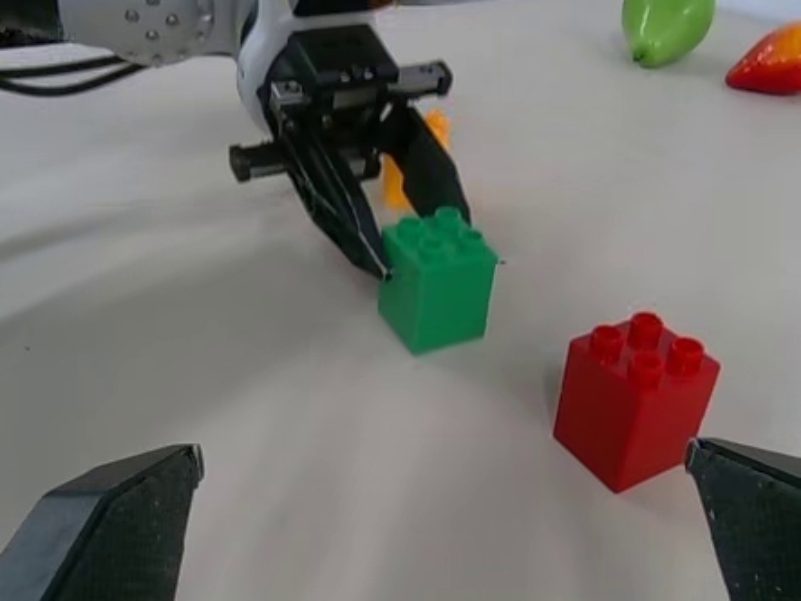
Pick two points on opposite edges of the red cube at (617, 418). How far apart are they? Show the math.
Actual span ~ 5.0 cm
Endpoints: (589, 471), (666, 327)
Span in the image = sqrt((666 - 589)**2 + (471 - 327)**2) = 163 px
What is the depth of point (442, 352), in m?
0.273
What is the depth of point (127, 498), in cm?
7.8
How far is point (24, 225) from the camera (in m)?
0.363
